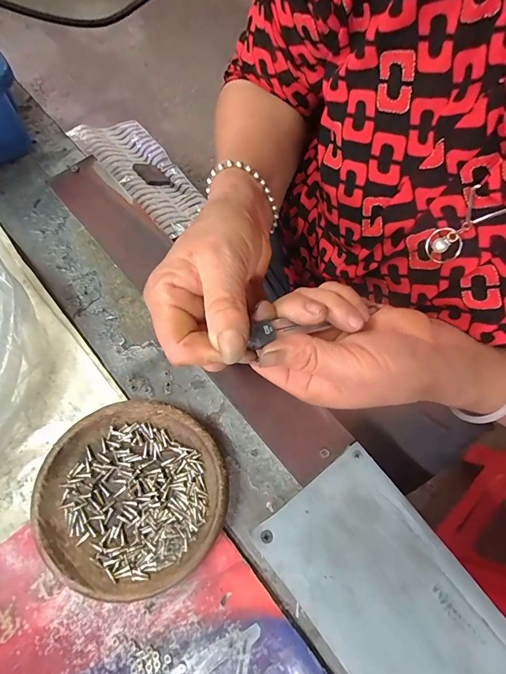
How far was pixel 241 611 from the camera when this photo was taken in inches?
8.76

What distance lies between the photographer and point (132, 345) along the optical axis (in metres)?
0.275

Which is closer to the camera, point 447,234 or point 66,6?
point 447,234

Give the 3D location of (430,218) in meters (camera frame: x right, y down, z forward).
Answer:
(0.116, -0.077, 0.236)

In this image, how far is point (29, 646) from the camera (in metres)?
0.211

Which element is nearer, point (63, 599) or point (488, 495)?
point (63, 599)

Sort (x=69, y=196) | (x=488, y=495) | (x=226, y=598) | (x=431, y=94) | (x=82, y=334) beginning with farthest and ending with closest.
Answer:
(x=488, y=495)
(x=69, y=196)
(x=82, y=334)
(x=226, y=598)
(x=431, y=94)

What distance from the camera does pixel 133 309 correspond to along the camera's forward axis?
0.938 feet

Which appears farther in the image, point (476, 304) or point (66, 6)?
point (66, 6)

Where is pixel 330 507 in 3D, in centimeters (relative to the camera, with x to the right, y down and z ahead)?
(5.1, 11.2, 23.8)

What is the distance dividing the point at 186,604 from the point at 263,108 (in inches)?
14.76

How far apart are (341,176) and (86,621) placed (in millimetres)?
327

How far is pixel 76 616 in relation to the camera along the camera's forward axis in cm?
21.7

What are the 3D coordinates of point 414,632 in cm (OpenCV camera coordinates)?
(9.7, 17.8, 21.7)

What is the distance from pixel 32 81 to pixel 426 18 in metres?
1.450

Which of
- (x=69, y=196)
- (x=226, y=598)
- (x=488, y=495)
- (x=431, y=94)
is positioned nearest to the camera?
(x=431, y=94)

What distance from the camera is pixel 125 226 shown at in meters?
0.305

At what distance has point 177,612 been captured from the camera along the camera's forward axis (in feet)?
0.725

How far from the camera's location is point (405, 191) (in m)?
0.231

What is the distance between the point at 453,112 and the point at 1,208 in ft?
1.113

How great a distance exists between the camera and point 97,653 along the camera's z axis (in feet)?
0.697

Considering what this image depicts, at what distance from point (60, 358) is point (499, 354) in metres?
0.310

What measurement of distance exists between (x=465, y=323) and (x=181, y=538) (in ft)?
0.753
